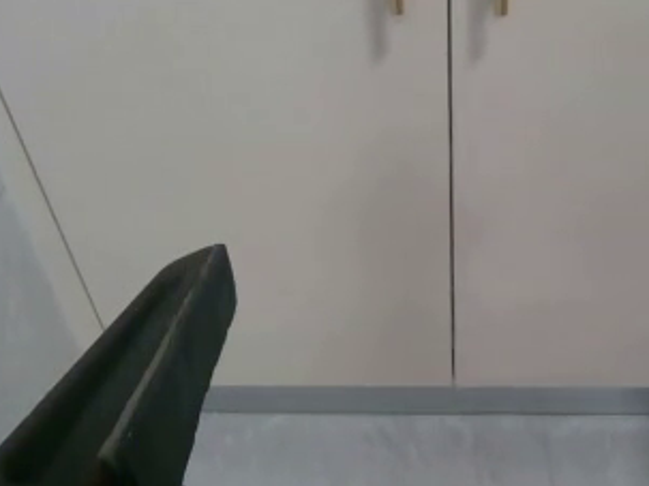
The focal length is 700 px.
shallower of the spot at pixel (579, 112) and the spot at pixel (247, 431): spot at pixel (579, 112)
farther object (the spot at pixel (450, 7) | the spot at pixel (480, 213)): spot at pixel (480, 213)
shallower of the spot at pixel (386, 388) and the spot at pixel (300, 215): spot at pixel (300, 215)
